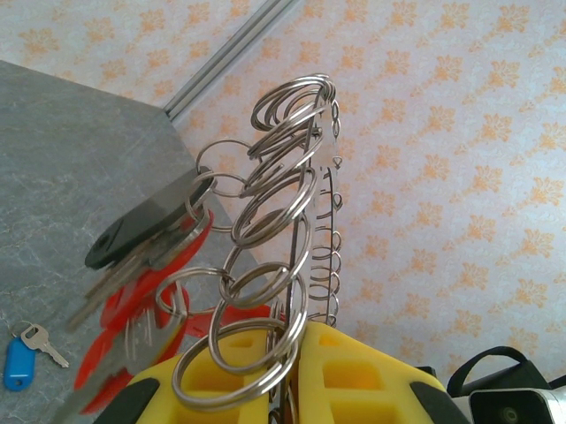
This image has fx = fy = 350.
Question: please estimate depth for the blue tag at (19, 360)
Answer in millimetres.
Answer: approximately 308 millimetres

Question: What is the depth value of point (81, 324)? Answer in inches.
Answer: approximately 14.8 inches

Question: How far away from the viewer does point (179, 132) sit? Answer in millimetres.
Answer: approximately 893 millimetres

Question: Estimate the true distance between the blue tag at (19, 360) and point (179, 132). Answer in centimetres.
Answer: approximately 67.6 centimetres

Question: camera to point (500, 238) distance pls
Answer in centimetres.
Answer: approximately 64.6 centimetres

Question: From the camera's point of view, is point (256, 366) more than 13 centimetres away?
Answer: no

